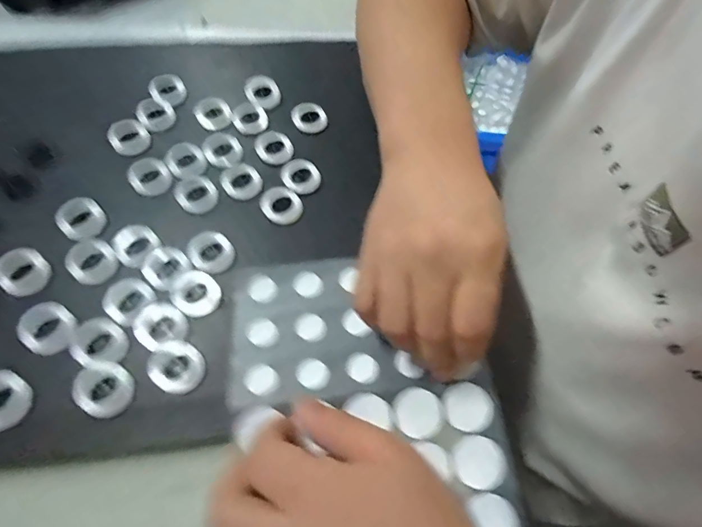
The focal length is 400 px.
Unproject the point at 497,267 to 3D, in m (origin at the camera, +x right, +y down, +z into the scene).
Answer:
(0.075, 0.002, 0.196)

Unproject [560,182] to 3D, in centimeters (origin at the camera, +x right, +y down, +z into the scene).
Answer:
(14.7, -5.6, 26.5)

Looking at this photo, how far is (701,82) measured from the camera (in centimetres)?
17.2

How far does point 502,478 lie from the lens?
0.731ft

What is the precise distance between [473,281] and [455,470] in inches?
4.54

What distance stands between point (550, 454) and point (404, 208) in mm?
218

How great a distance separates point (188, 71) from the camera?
0.382 metres

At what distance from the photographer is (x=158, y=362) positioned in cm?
25.6

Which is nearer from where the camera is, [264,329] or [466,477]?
[466,477]

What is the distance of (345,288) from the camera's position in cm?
27.7

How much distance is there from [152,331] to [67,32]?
33.4cm

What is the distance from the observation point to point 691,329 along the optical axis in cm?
17.1

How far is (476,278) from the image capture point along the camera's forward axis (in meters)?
0.198

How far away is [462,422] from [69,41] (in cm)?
48.5

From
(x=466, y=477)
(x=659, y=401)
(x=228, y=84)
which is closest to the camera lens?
(x=659, y=401)

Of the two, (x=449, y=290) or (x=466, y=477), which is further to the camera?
(x=466, y=477)

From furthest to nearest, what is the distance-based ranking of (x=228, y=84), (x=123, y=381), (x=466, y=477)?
(x=228, y=84) → (x=123, y=381) → (x=466, y=477)

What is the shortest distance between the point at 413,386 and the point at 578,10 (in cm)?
26.2

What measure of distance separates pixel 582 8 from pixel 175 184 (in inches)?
12.13

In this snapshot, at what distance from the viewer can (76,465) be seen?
0.241 m

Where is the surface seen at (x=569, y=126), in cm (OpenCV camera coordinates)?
(14.6, -9.1, 25.3)

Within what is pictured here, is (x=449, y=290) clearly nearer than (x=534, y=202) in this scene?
Yes

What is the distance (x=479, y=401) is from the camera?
0.241 meters
